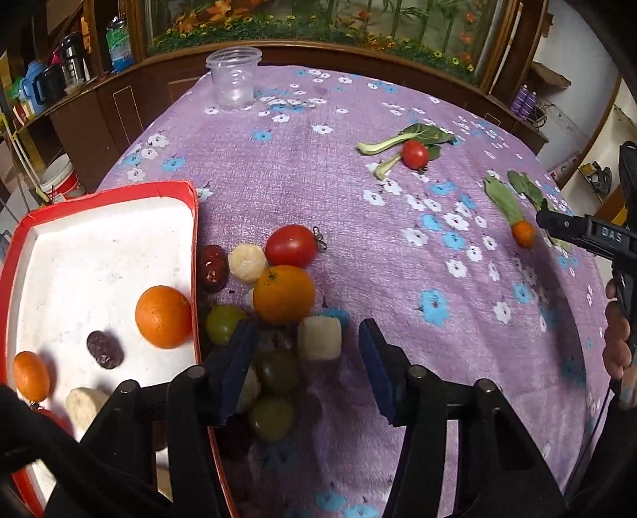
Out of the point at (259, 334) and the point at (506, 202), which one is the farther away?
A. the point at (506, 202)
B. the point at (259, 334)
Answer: A
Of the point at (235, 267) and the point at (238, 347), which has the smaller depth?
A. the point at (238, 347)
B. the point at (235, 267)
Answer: A
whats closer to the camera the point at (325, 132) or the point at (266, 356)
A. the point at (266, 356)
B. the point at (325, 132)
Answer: A
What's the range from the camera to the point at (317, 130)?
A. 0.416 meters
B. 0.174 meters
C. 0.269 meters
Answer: C
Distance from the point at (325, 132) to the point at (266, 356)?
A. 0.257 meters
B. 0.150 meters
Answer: A
